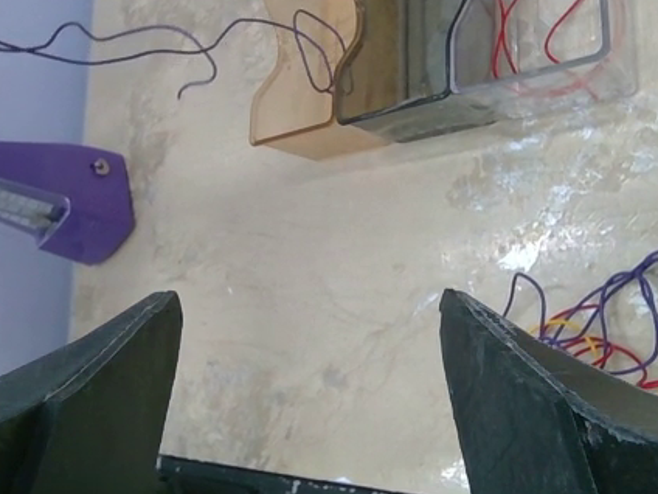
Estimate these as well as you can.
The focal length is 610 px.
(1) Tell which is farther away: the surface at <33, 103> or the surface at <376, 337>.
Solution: The surface at <33, 103>.
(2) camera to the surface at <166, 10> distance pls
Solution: 25.8 inches.
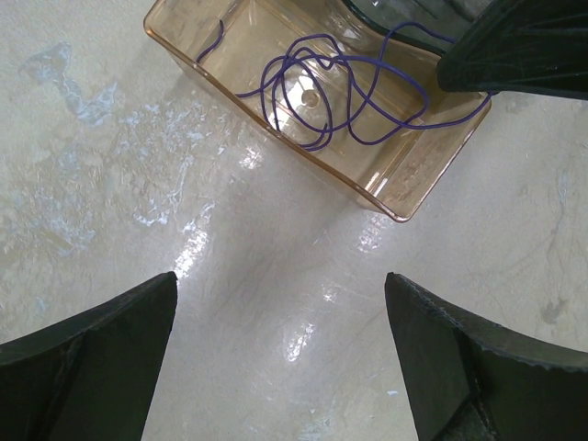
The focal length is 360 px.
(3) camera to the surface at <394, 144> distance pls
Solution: 9.6 inches.
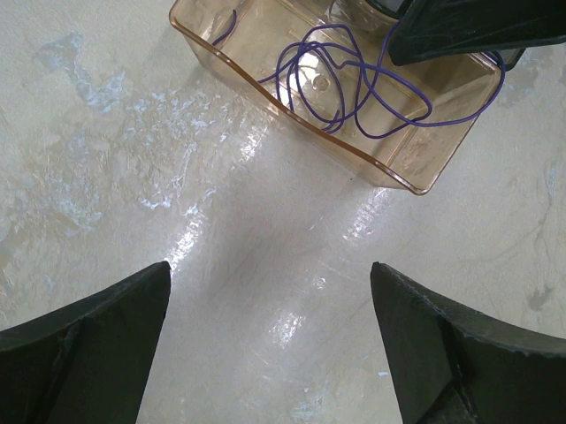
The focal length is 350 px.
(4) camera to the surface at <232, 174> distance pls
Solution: 9.4 inches.
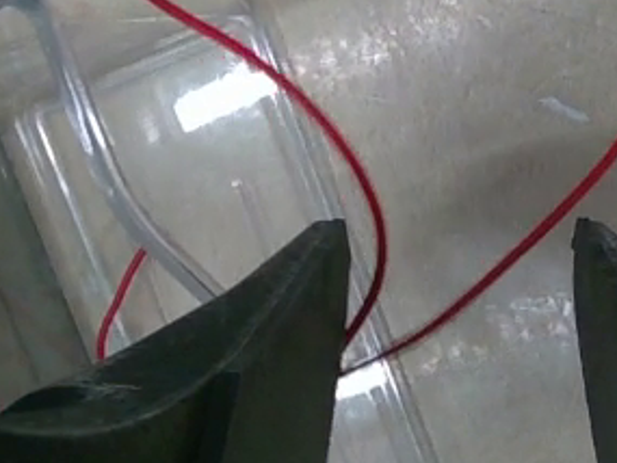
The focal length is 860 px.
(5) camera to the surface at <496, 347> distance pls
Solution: 7.1 inches.
